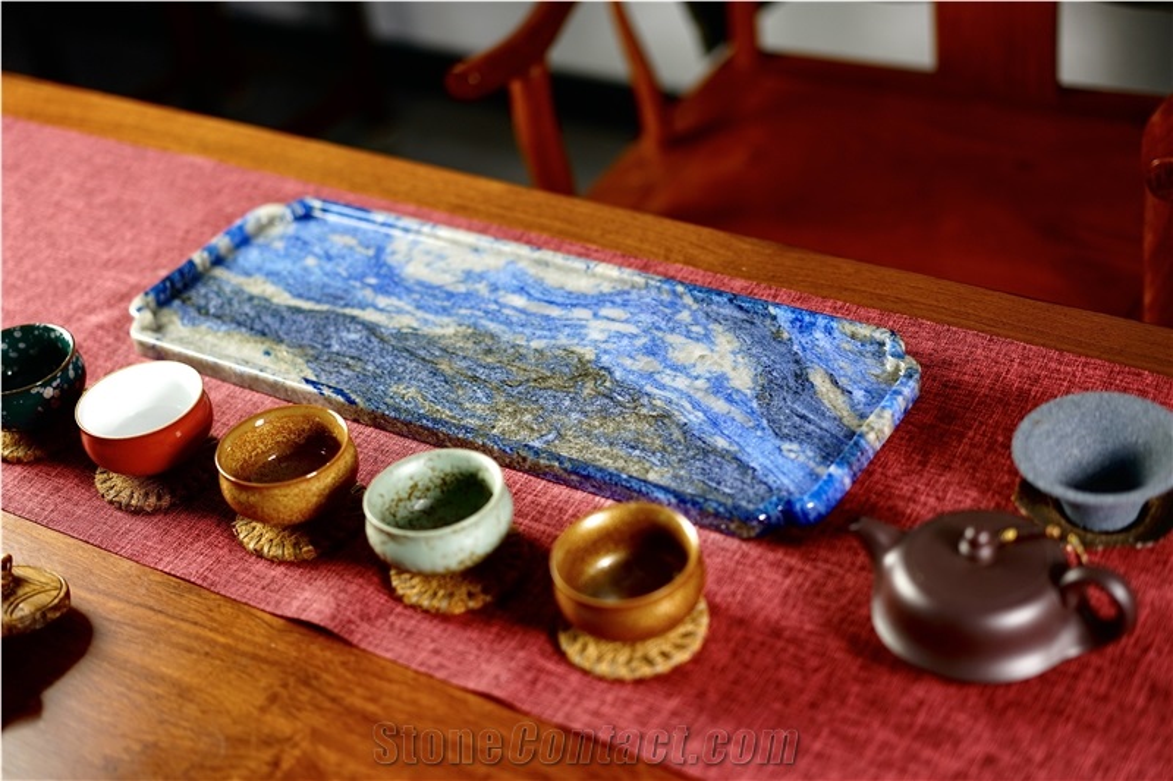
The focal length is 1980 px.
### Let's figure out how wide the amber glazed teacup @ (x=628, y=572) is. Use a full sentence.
For the amber glazed teacup @ (x=628, y=572), the width is 7.0 centimeters.

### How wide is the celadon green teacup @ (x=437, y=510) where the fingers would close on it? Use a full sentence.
For the celadon green teacup @ (x=437, y=510), the width is 7.2 centimeters.

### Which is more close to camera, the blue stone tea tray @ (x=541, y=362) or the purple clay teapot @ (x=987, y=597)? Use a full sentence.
Depth-wise, of the blue stone tea tray @ (x=541, y=362) and the purple clay teapot @ (x=987, y=597), the nearer is the purple clay teapot.

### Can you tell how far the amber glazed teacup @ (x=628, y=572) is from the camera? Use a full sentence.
From where the picture was taken, the amber glazed teacup @ (x=628, y=572) is about 93.3 centimeters away.

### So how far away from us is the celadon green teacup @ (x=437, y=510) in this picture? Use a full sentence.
Along the camera's viewing axis, the celadon green teacup @ (x=437, y=510) is 97.3 centimeters out.

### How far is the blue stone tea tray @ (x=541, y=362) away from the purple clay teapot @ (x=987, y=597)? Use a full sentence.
Measured point to point, the blue stone tea tray @ (x=541, y=362) and the purple clay teapot @ (x=987, y=597) are 32.2 centimeters apart.

